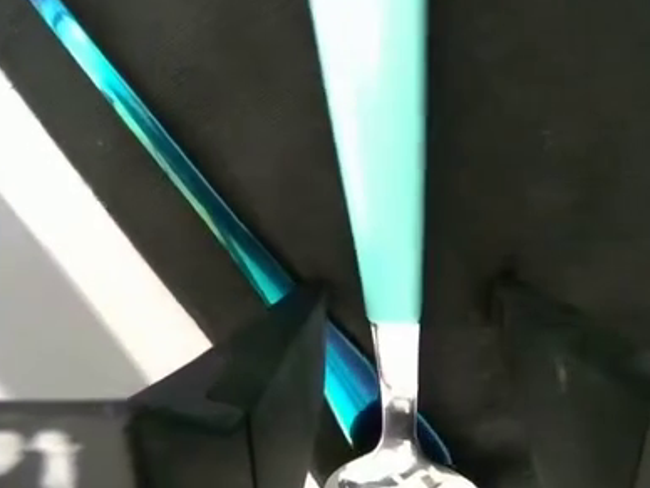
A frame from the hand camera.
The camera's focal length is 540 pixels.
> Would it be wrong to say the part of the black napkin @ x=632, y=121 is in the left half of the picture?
Yes.
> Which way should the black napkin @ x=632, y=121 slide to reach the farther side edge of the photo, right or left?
Left.
